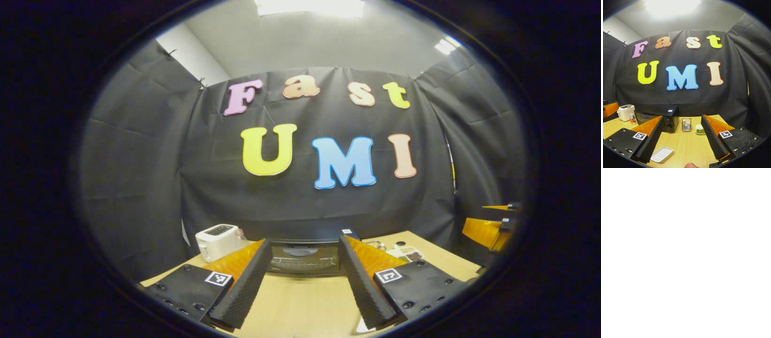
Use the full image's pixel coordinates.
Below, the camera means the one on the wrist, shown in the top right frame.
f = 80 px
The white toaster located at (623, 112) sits 18.9 in from the camera.
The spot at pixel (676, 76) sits 31.0 in from the camera.
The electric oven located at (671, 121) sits 16.4 in from the camera.
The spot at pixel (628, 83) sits 31.9 in from the camera.
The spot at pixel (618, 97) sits 31.2 in from the camera.
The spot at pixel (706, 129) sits 3.9 in from the camera.
